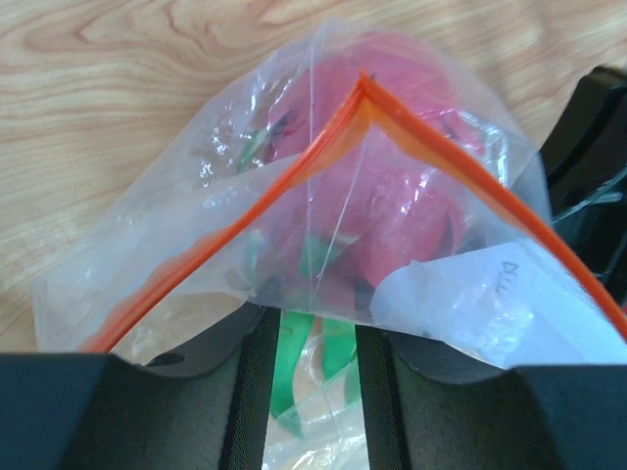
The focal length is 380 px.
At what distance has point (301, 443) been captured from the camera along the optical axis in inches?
8.61

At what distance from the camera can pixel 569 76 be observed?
292 millimetres

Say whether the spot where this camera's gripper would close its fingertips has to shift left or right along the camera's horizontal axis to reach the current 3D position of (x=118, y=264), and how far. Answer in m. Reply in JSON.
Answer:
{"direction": "left", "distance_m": 0.090}

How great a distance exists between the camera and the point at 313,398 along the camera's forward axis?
220 millimetres

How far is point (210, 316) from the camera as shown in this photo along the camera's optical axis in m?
0.201

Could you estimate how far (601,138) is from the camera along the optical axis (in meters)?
0.152

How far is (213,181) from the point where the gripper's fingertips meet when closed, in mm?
69

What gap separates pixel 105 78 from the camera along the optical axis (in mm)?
173

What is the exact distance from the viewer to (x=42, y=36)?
0.163m

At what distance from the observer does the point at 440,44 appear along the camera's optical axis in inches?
9.54

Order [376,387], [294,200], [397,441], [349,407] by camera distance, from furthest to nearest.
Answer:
[349,407], [294,200], [376,387], [397,441]

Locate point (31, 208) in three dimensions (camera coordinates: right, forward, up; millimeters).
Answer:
(-127, 166, 13)

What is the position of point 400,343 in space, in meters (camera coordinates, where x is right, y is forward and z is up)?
(0.018, 0.086, -0.024)

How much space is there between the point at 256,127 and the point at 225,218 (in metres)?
0.044

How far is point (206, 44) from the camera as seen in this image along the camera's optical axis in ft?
0.618

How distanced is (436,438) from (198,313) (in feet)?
0.541

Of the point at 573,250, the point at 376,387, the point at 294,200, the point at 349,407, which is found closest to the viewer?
the point at 376,387

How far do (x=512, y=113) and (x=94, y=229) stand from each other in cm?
27.5

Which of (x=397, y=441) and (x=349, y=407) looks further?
(x=349, y=407)

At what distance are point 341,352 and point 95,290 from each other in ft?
0.427

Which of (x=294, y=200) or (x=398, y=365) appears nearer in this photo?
(x=398, y=365)

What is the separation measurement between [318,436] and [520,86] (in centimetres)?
27.3

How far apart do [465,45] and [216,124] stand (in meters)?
0.179

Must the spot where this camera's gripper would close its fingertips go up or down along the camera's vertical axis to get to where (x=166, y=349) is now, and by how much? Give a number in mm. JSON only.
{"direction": "down", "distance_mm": 36}

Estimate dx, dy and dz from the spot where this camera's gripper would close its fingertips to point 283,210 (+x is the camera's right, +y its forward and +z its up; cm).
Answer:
(-1.4, 0.9, 3.2)

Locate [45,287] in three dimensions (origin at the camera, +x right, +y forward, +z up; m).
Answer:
(-0.123, 0.170, -0.022)
